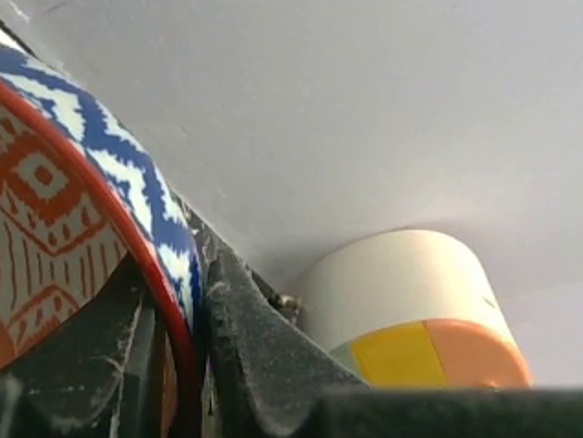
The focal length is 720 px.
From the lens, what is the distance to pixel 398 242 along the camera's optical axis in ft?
2.800

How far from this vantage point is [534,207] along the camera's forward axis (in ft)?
2.827

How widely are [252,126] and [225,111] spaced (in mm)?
34

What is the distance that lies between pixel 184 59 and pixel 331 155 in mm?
207

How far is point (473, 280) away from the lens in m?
0.836

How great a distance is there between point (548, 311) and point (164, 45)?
0.709 metres

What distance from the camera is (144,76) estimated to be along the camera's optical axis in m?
0.557

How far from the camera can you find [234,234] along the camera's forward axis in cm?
79.7

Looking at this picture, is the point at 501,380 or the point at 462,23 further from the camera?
the point at 501,380

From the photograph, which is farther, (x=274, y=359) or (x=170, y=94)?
(x=170, y=94)

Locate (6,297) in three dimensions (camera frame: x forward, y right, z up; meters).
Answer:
(0.160, -0.065, -0.018)

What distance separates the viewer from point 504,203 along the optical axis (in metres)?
0.848

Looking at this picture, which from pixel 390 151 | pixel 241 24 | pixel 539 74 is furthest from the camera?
pixel 390 151

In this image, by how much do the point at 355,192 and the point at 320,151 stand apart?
93mm

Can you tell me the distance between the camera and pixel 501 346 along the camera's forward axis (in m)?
0.764

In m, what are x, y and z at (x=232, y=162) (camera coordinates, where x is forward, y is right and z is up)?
(0.684, -0.057, 0.054)

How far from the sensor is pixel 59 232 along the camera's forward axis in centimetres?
14.9

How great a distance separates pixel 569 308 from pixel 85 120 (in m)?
1.009

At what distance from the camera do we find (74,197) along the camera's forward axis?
0.471 feet

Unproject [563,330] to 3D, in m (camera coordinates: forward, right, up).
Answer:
(1.016, 0.355, -0.145)

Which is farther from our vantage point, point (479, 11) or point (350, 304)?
point (350, 304)

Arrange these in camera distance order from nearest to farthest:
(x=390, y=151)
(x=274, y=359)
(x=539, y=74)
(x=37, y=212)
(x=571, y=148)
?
1. (x=274, y=359)
2. (x=37, y=212)
3. (x=539, y=74)
4. (x=390, y=151)
5. (x=571, y=148)

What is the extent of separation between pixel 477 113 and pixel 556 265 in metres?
0.382
